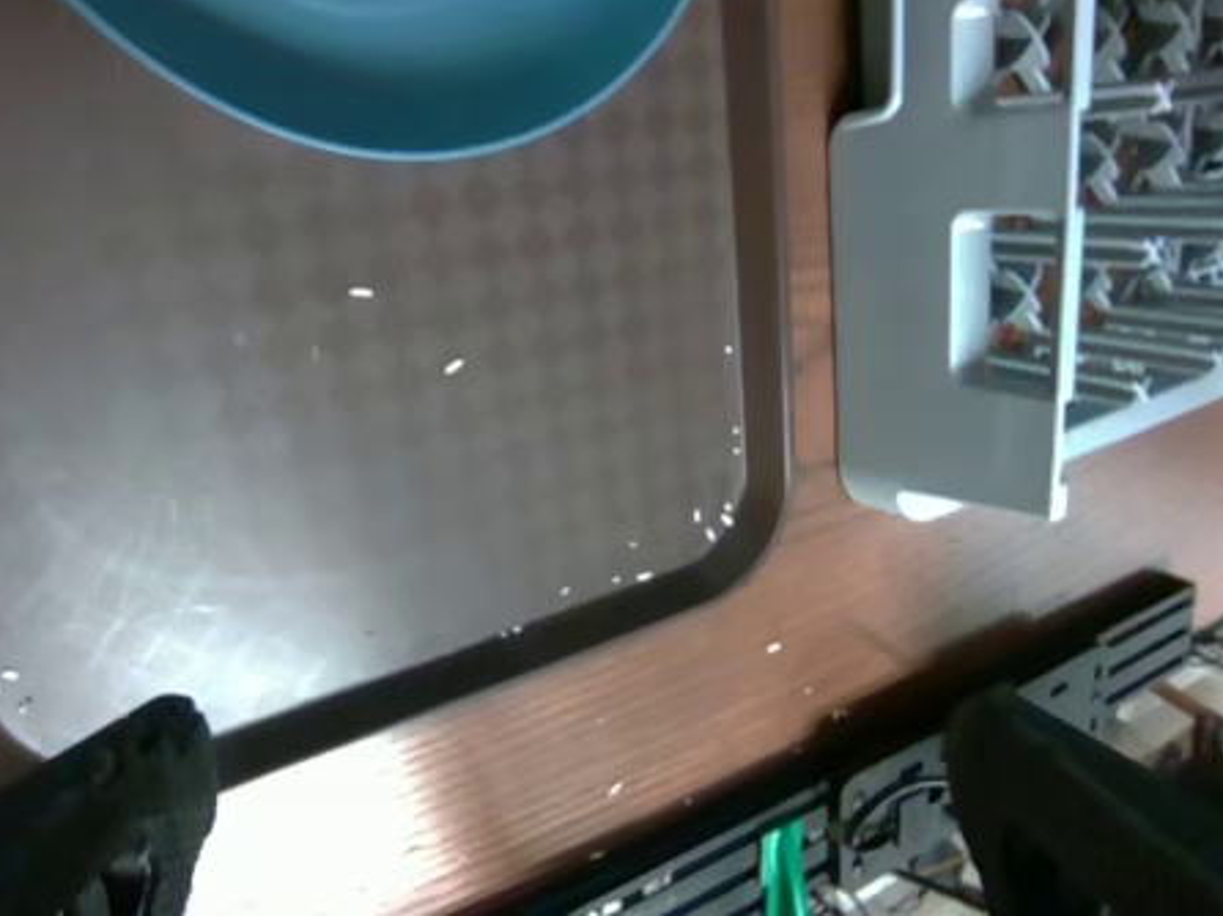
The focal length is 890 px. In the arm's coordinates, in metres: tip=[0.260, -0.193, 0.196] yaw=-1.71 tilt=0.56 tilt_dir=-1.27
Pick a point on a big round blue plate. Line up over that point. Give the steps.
Big round blue plate: at (407, 42)
Going straight down, the gripper lands at: (241, 400)
Gap right in the image ≈ 0.053 m
Gap up in the image ≈ 0.104 m
Image right, in the arm's axes = (cos(yaw), sin(yaw)) = (cos(-1.71), sin(-1.71)) = (-0.139, -0.990)
Image up, in the arm's axes = (-sin(yaw), cos(yaw)) = (0.990, -0.139)
Move = gap right * image right + gap up * image up = 0.053 * (-0.139, -0.990) + 0.104 * (0.990, -0.139) = (0.096, -0.067) m
Goal = tip + move = (0.260, -0.193) + (0.096, -0.067) = (0.356, -0.260) m
Distance to move = sqrt(0.096^2 + (-0.067)^2) = 0.117 m
Lined up before the move (within 0.02 m)? 0.117 >= 0.02, so no
